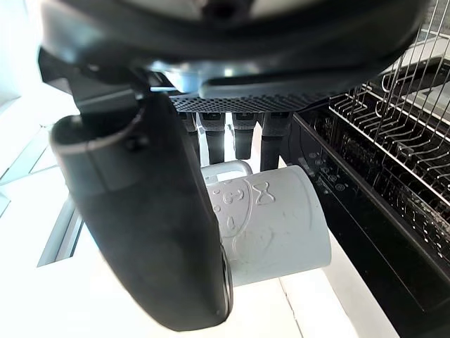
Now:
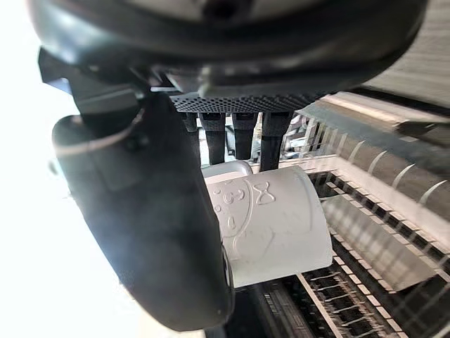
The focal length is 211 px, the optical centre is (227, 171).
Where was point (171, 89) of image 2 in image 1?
on the gripper
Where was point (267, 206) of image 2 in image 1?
moved
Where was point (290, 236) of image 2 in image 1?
moved
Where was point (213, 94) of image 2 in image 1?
on the gripper
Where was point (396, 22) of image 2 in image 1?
on the gripper
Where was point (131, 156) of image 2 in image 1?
on the gripper
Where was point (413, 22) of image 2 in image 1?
on the gripper
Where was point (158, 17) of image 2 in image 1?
on the gripper
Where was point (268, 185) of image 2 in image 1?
moved
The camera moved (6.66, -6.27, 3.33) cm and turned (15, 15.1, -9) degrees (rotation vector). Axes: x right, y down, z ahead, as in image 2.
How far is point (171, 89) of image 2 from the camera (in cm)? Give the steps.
Same point in image 1: it moves with the camera, so can't triangulate
Estimated depth ≈ 6.7 cm
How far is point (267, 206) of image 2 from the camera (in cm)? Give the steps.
Same point in image 1: it moved, so can't triangulate
Estimated depth ≈ 11.3 cm
